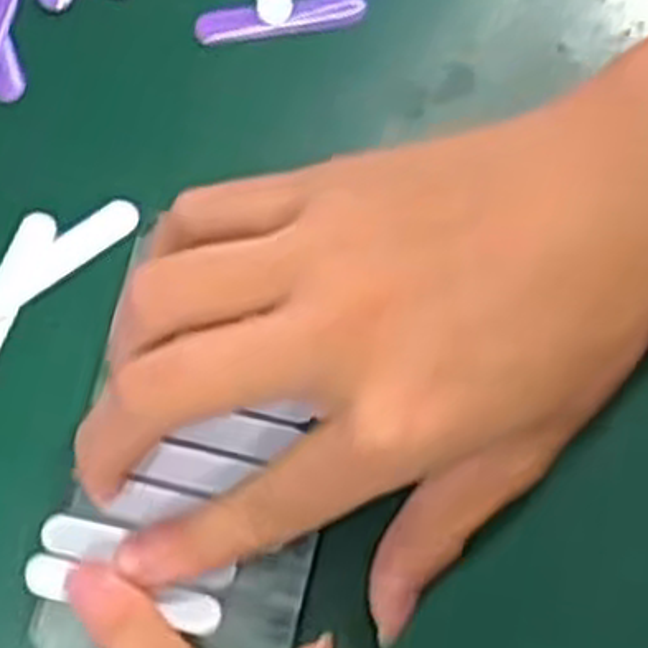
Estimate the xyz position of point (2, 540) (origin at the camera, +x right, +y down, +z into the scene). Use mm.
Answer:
(-89, 59, 332)

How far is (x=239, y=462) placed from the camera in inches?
12.83

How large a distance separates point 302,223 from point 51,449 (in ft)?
0.346

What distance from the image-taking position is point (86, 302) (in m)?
0.347

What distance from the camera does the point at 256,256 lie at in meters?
0.283

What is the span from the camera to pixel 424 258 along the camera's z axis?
0.913ft

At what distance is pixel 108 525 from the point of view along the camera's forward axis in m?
0.319

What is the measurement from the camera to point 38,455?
33.7 cm

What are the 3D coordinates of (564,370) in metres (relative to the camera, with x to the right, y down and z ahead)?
(0.055, 0.011, 0.281)

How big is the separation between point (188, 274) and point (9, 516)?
100 millimetres

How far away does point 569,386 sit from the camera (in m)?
0.284

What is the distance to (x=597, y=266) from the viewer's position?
0.280 m

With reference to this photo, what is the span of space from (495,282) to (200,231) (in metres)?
0.074

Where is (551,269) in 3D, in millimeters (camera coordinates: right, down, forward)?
(52, -13, 278)

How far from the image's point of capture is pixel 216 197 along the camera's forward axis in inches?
11.73
